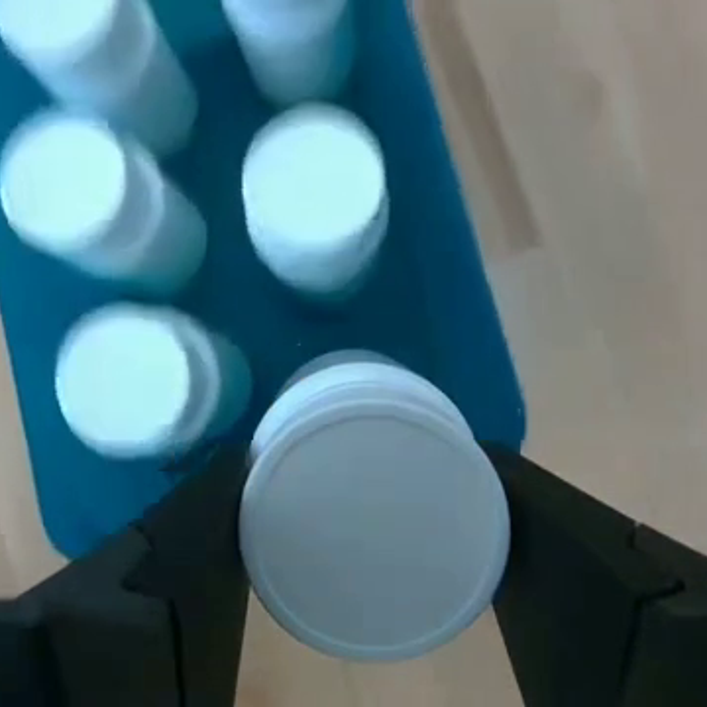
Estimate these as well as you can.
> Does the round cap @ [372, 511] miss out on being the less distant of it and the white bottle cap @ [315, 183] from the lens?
no
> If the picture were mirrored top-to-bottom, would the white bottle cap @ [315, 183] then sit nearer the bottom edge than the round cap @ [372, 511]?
yes
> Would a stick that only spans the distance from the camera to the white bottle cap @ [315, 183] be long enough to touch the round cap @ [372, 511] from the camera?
yes
